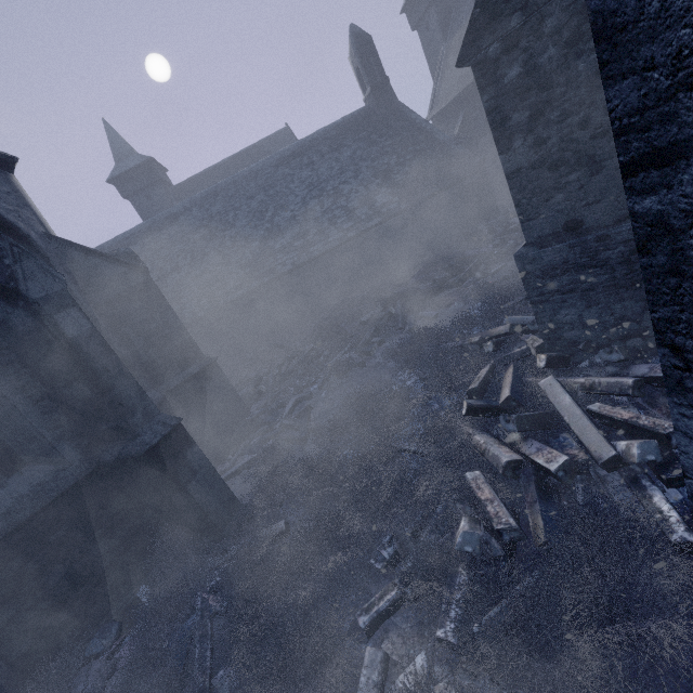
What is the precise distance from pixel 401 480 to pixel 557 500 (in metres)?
2.03

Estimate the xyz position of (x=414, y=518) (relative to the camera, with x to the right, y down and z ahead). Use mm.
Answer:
(839, 2128, 4297)

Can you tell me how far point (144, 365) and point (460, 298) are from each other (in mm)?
8924

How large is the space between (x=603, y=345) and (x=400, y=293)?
7.64 m

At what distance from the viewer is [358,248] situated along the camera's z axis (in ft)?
58.3

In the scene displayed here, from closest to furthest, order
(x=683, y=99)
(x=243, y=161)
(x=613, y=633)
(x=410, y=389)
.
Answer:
1. (x=683, y=99)
2. (x=613, y=633)
3. (x=410, y=389)
4. (x=243, y=161)

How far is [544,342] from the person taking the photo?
5512mm

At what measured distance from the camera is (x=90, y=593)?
4.95 metres

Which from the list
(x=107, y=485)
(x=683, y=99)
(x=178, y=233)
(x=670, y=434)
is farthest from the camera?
(x=178, y=233)

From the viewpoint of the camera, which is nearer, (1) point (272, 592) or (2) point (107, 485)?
(1) point (272, 592)

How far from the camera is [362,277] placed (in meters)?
18.2

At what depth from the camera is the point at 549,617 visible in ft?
9.39

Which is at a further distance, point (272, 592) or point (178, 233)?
point (178, 233)

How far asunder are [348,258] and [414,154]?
714cm

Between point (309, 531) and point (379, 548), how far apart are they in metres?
1.11

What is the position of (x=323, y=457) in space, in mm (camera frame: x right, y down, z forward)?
(-432, 2058, 6426)

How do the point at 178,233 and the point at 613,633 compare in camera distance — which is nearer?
the point at 613,633

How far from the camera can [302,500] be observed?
18.0 ft

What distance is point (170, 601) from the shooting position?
4.99 m

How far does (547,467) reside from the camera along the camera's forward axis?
374 cm

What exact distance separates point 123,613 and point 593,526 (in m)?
6.37

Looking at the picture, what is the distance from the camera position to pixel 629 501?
10.5ft

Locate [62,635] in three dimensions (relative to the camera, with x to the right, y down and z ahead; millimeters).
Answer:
(-3852, 3910, 4695)
